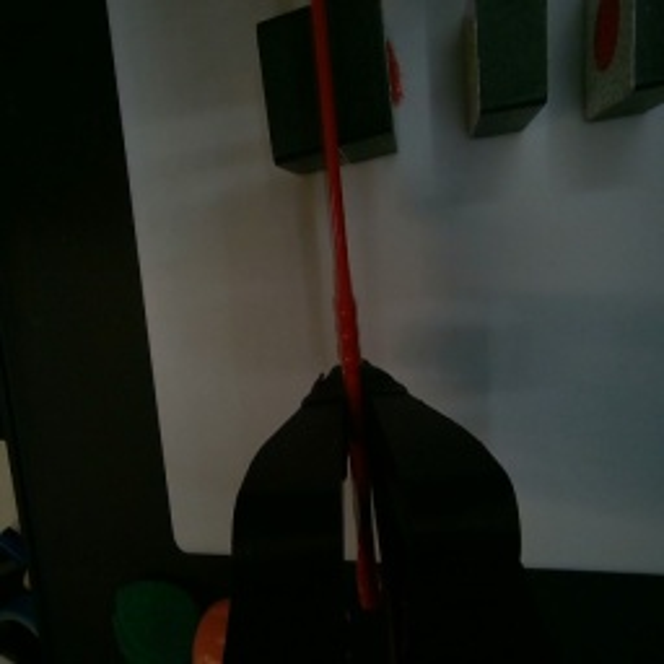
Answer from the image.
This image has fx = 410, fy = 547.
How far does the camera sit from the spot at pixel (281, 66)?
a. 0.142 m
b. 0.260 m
a

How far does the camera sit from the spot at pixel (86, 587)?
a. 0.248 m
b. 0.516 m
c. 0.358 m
a

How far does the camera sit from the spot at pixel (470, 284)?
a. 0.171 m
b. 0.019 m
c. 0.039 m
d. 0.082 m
a

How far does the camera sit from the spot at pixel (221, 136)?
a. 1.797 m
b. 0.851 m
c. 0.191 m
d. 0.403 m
c

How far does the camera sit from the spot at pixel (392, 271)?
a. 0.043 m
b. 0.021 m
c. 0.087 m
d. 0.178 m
d

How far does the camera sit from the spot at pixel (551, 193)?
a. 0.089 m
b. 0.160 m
b

